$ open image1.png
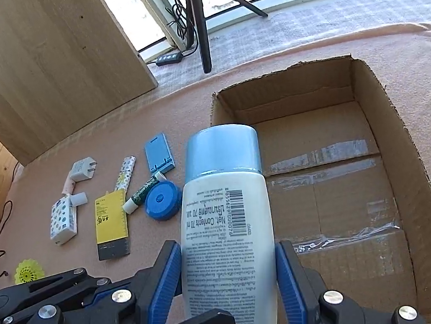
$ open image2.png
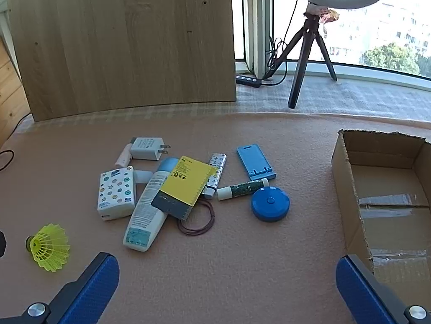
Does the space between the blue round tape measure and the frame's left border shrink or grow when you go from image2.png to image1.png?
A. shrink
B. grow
A.
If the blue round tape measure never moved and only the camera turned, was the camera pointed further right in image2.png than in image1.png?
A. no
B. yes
A.
